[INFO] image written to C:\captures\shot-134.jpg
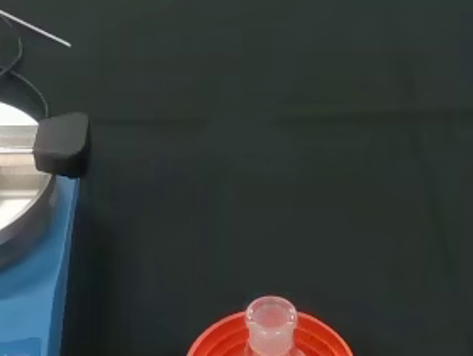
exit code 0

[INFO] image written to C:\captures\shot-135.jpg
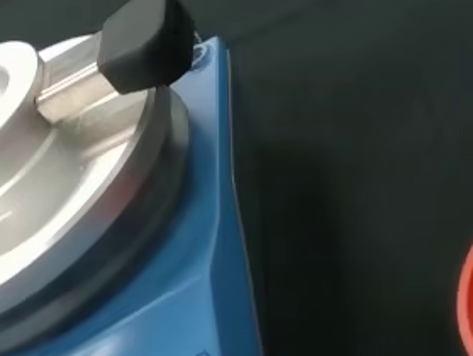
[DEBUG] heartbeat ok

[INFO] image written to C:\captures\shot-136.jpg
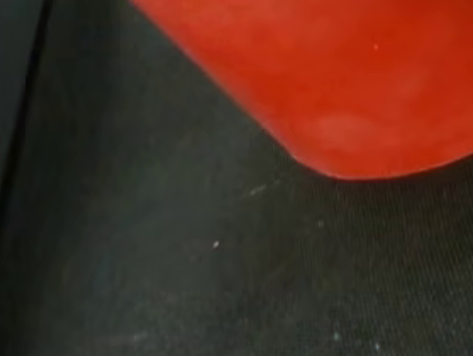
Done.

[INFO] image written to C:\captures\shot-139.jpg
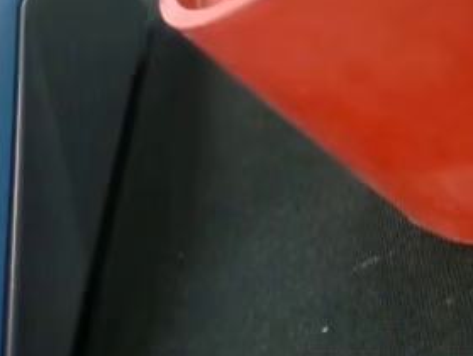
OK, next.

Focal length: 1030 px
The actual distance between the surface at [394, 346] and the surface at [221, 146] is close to 0.11 meters.
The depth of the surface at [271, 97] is 0.14 meters.
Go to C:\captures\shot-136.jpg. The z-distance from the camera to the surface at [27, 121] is 0.30 meters.
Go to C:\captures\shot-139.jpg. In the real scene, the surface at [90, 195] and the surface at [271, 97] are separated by 0.13 meters, point to point.
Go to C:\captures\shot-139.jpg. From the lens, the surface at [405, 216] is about 0.16 meters away.
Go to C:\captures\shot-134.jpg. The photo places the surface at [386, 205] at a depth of 0.73 meters.
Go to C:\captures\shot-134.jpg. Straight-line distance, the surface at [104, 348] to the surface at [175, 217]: 0.12 meters.
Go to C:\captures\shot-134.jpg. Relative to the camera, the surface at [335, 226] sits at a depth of 0.71 meters.
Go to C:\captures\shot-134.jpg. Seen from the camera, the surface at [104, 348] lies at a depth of 0.63 meters.
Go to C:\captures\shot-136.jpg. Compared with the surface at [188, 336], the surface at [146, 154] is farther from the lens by 0.06 meters.
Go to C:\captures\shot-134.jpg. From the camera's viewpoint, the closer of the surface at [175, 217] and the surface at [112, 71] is the surface at [175, 217].
